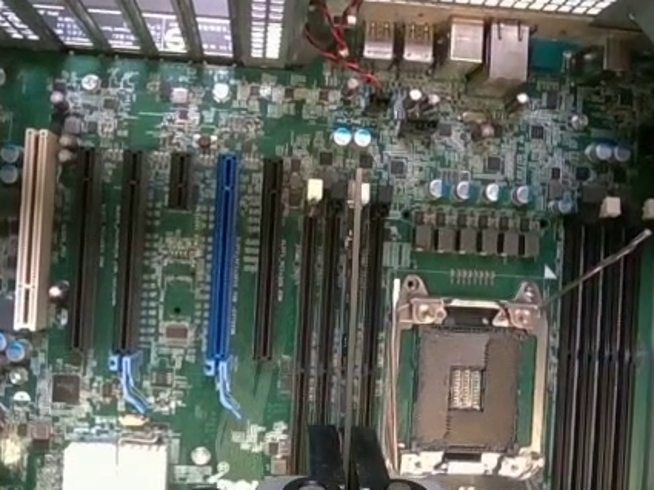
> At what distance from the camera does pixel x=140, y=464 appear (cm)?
26.0 cm
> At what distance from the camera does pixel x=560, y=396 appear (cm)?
28.8 cm
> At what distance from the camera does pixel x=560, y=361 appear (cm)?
29.0 cm
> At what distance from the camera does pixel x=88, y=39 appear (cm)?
25.4 cm
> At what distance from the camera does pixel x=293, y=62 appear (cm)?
27.7 cm
